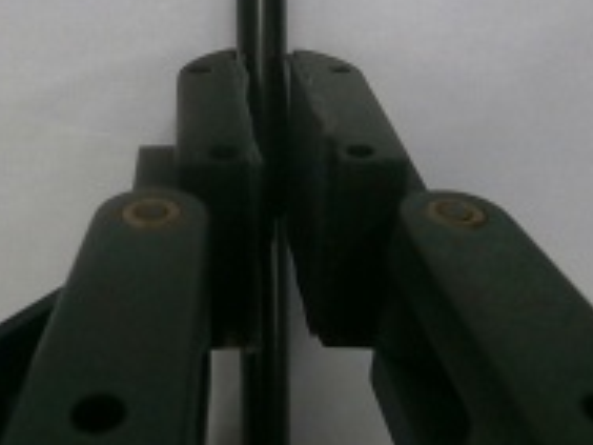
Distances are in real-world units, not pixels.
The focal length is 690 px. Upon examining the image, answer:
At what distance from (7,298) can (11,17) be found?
4.4cm

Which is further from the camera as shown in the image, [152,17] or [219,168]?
[152,17]

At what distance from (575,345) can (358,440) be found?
5.9 cm

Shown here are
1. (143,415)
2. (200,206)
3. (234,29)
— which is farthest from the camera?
(234,29)

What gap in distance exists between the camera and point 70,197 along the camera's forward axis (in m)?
0.10

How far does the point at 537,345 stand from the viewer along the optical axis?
6.5 cm

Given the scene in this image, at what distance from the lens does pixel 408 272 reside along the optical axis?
0.08 meters

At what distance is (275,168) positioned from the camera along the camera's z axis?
0.10m

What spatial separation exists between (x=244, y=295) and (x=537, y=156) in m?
0.06

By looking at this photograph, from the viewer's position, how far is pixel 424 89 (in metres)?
0.11

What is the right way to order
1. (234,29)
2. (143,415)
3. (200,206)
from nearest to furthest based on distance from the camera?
(143,415) → (200,206) → (234,29)

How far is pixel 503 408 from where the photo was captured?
6.2 cm

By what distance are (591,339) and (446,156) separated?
2.00 inches

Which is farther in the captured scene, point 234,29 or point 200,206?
point 234,29

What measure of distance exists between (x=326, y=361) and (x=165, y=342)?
49 millimetres

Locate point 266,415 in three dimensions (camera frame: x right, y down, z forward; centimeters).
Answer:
(-0.5, 2.8, 10.4)

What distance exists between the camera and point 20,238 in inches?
4.13

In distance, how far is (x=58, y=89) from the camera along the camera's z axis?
103 mm

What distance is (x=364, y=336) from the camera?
0.09m

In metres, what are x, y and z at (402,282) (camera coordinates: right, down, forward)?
(0.012, 0.007, 0.081)

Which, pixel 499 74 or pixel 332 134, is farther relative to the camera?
pixel 499 74

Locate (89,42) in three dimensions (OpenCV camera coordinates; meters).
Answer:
(-0.032, -0.028, 0.103)

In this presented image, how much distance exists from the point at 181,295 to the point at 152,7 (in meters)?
0.06
